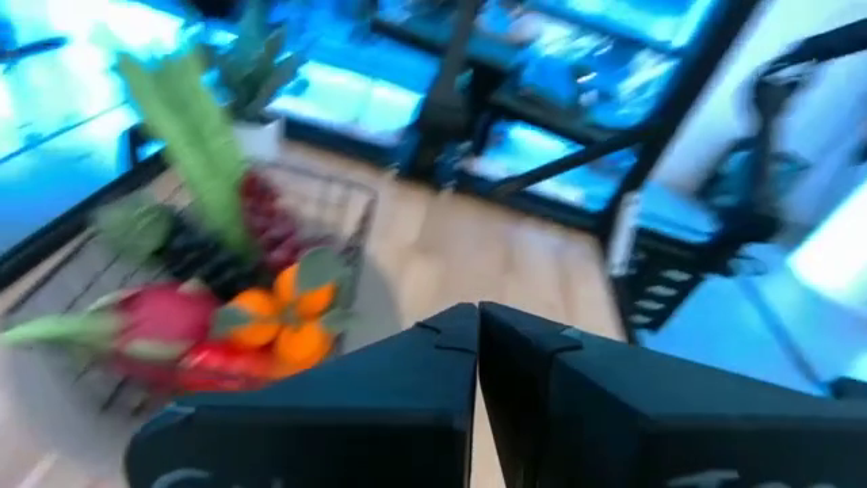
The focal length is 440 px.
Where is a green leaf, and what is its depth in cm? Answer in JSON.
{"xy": [320, 263], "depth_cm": 35.7}
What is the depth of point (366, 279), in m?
0.579
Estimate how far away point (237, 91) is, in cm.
62.9
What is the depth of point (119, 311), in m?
0.316
